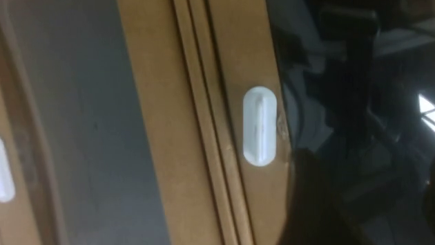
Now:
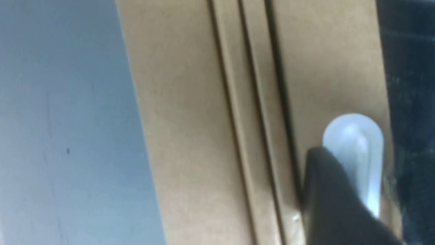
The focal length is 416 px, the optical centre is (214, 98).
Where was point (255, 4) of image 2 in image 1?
[202, 24]
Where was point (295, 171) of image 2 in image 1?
[228, 122]
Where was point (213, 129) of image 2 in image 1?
[180, 98]
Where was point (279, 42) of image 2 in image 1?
[217, 46]
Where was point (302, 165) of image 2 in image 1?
[232, 118]
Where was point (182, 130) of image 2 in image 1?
[162, 99]
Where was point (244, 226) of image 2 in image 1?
[199, 155]
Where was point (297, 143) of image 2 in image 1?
[229, 105]
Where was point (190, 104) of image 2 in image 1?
[166, 83]
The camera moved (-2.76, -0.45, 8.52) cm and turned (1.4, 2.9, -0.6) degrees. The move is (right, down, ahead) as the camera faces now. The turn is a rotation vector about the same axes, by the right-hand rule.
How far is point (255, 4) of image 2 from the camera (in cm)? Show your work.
In image 1: (202, 24)
Lens distortion: small
Without the rotation = (202, 24) rotated by (-1.4, -2.9, 0.6) degrees = (182, 34)
Shift in x = 182 − 255 = -73 px
Pixels from centre = 182 − 214 = -32 px
Depth = (focal length × move right − pixels from centre × move ahead) ÷ shift = (416 × (-2.76) − (-32) × 8.52) ÷ (-73) = (-1148.16 − (-272.64)) ÷ (-73) = -875.52 ÷ (-73) = 12.0 cm
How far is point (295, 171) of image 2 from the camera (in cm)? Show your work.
In image 1: (228, 122)
Lens distortion: small
Without the rotation = (228, 122) rotated by (-1.4, -2.9, 0.6) degrees = (207, 132)
Shift in x = 207 − 295 = -88 px
Pixels from centre = 207 − 214 = -7 px
Depth = (focal length × move right − pixels from centre × move ahead) ÷ shift = (416 × (-2.76) − (-7) × 8.52) ÷ (-88) = (-1148.16 − (-59.64)) ÷ (-88) = -1088.52 ÷ (-88) = 12.4 cm
